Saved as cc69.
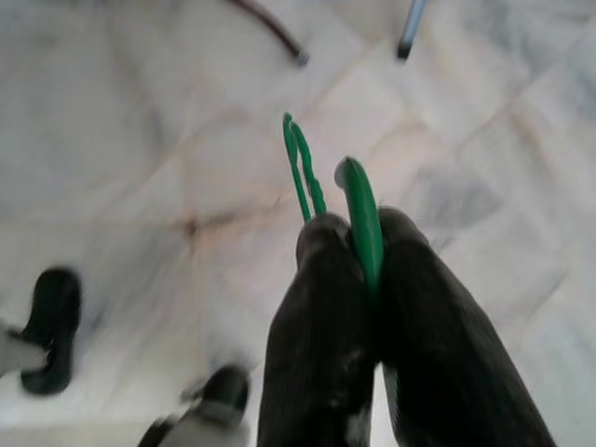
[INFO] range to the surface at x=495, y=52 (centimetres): 83.7
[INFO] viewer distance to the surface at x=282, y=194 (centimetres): 68.3
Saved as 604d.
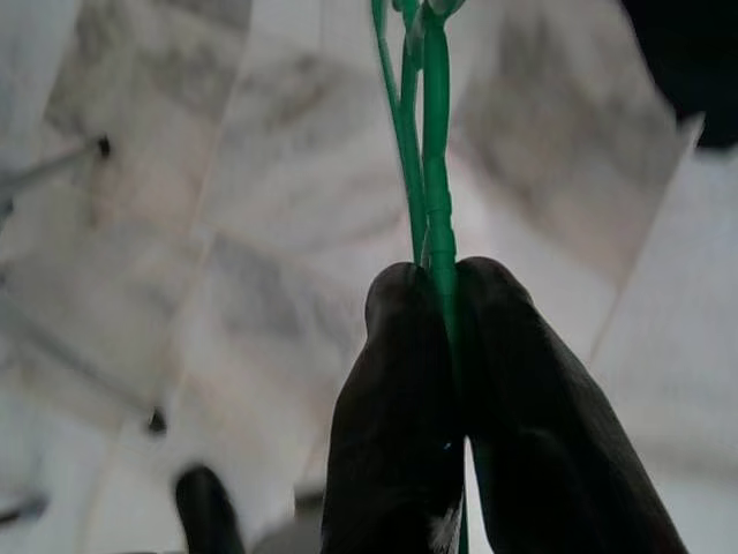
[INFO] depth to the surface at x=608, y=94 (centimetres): 67.2
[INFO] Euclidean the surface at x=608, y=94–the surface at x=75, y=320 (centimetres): 89.1
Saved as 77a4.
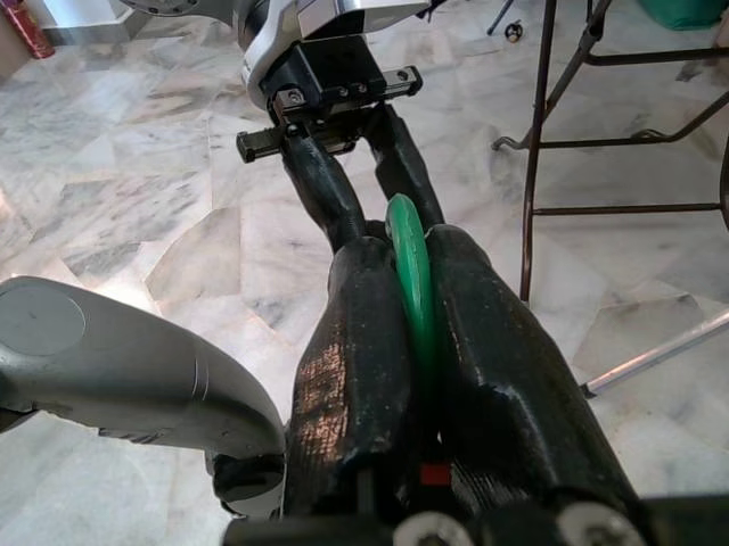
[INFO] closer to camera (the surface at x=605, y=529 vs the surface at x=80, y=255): surface at x=605, y=529
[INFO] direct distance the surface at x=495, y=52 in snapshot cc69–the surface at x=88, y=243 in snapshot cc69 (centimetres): 92.8
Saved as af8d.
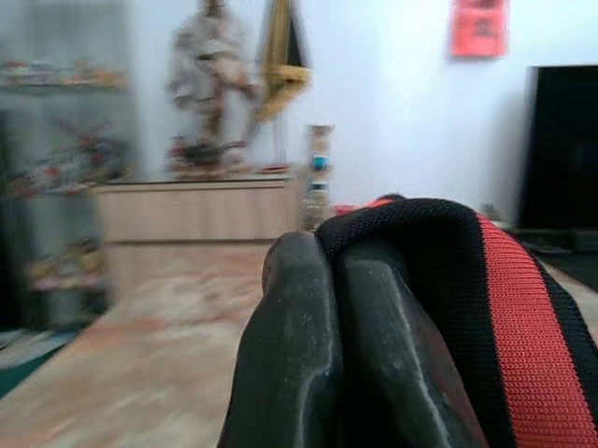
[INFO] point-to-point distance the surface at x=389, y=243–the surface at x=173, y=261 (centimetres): 86.9
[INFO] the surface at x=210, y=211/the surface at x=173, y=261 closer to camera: surface at x=173, y=261
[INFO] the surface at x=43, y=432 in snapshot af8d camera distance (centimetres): 37.3
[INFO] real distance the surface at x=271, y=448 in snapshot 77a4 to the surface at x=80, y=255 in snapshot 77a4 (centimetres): 114.7
